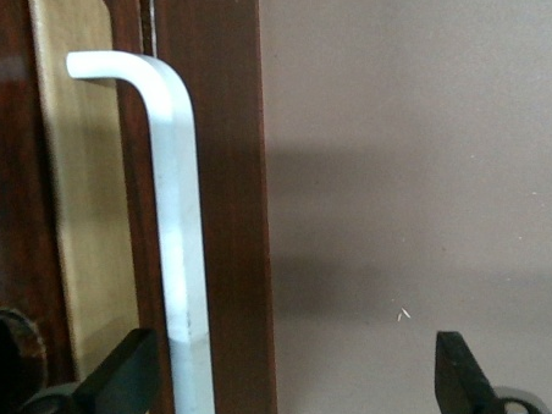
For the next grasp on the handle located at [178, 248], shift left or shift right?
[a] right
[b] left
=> b
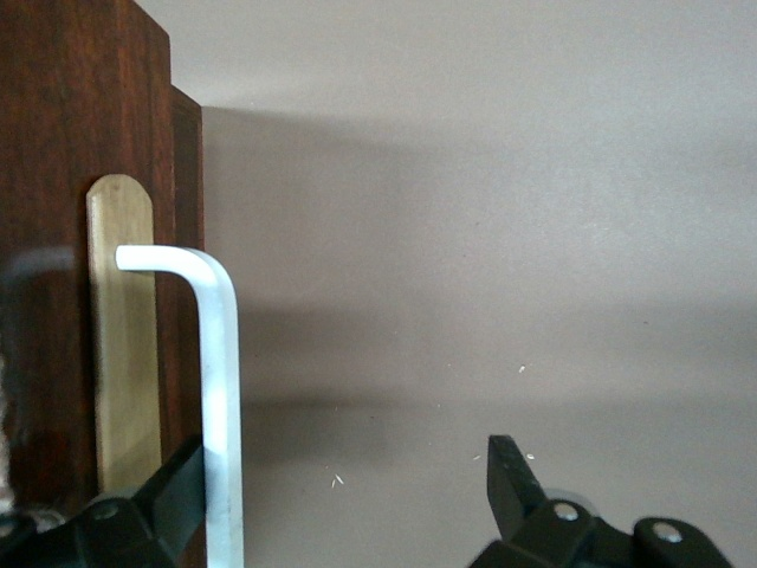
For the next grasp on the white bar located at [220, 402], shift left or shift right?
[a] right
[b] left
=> b
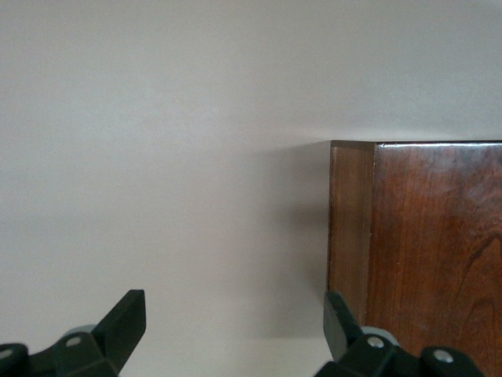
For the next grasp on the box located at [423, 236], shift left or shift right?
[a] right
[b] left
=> a
